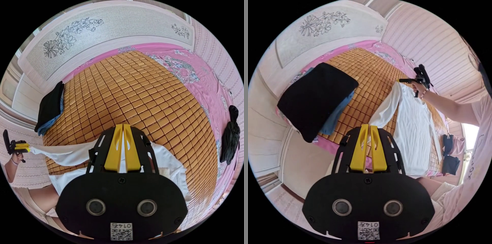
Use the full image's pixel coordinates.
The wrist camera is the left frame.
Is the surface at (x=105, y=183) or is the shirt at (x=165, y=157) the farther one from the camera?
Farther: the shirt at (x=165, y=157)
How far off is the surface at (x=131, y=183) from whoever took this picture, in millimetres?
It's about 42 millimetres away.
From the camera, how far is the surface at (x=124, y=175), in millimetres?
Close to 48 millimetres.
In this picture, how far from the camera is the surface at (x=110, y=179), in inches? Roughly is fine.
I'd say 2 inches.
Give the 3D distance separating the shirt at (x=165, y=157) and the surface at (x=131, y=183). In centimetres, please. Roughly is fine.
roughly 20 centimetres
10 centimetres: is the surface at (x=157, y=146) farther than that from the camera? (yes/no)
Yes.
